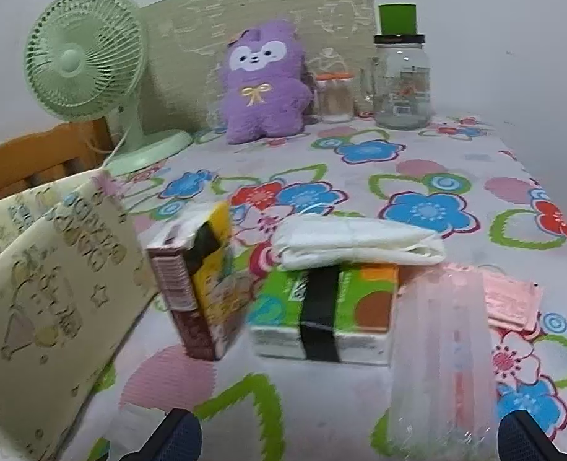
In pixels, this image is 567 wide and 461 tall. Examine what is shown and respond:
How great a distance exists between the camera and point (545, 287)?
192mm

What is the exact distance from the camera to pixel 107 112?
53.4 cm

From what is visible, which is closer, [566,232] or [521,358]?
[521,358]

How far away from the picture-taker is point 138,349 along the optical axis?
0.705ft

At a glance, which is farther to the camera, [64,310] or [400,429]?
[64,310]

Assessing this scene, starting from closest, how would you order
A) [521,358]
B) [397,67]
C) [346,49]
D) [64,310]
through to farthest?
[521,358]
[64,310]
[397,67]
[346,49]

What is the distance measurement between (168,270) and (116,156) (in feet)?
1.750

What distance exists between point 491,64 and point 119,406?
69.4 centimetres

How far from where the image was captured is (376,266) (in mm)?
197

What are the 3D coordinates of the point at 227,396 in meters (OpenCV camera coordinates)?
(-0.029, 0.079, 0.173)

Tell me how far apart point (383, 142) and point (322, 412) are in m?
0.383

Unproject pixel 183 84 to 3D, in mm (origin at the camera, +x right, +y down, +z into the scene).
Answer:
(-199, -286, 687)

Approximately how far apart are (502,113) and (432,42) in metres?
0.178

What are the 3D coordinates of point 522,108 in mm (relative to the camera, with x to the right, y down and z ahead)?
(411, -244, 568)

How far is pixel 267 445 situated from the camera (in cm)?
14.4

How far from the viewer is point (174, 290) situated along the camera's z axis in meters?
0.172

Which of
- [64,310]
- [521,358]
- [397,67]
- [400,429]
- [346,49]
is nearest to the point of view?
[400,429]

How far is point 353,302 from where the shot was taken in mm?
179

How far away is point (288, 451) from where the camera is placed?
0.460 feet

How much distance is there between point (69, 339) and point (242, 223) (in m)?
0.180

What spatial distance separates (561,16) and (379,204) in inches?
21.81

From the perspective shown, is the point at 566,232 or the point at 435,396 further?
the point at 566,232

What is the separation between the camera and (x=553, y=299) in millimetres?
182
